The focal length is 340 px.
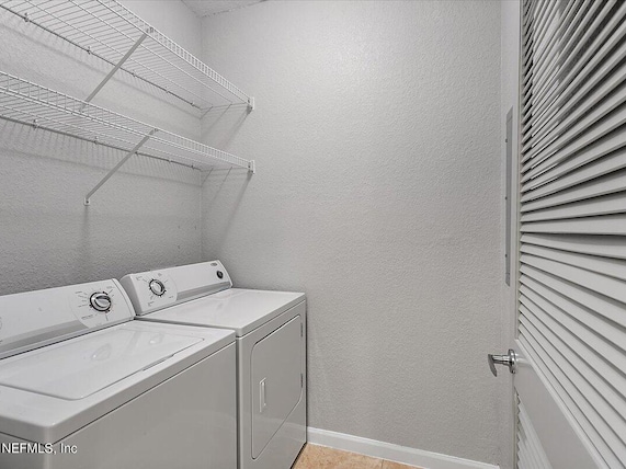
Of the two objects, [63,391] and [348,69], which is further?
[348,69]

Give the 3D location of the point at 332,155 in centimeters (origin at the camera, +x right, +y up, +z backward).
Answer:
(12, 49, -206)

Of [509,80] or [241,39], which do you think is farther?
[241,39]

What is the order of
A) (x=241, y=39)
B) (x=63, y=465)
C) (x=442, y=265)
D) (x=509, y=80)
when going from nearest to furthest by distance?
(x=63, y=465)
(x=509, y=80)
(x=442, y=265)
(x=241, y=39)

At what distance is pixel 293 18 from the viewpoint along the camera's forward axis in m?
2.14

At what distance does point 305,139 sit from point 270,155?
258 mm

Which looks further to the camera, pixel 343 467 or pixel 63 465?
pixel 343 467

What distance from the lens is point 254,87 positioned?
87.7 inches

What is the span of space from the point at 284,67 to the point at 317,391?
6.81 feet

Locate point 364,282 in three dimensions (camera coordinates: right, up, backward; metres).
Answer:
(0.31, -0.29, -2.02)

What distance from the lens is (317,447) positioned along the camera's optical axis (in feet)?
6.77

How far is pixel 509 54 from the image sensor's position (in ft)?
4.93

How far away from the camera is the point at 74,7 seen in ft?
4.73

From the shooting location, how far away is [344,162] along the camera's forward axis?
6.70ft

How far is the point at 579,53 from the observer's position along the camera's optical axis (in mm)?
641

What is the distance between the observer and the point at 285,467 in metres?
1.78

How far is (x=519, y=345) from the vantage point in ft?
3.30

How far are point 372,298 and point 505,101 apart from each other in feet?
4.03

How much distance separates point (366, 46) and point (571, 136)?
5.39ft

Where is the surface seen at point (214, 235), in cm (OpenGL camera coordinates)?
(-69, 0, -235)

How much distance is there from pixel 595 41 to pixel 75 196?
1.85m

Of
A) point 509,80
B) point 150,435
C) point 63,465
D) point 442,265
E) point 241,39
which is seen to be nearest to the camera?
point 63,465

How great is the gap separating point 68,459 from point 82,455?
3 cm
